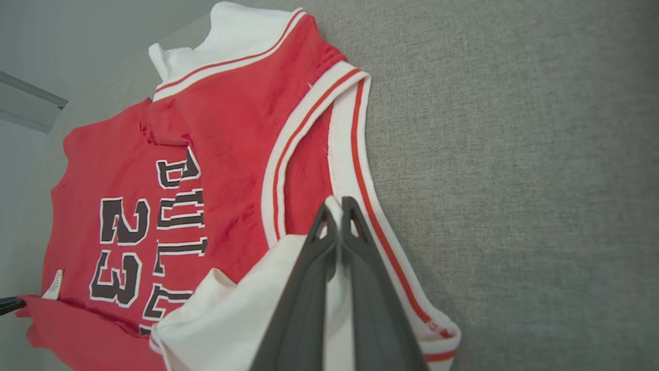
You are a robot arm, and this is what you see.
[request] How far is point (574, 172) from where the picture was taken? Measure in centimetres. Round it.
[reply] 10 cm
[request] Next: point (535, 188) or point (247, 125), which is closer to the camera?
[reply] point (535, 188)
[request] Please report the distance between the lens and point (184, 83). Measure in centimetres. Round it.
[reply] 19 cm
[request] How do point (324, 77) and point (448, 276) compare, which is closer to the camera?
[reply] point (448, 276)
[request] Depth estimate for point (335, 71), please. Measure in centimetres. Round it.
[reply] 15 cm
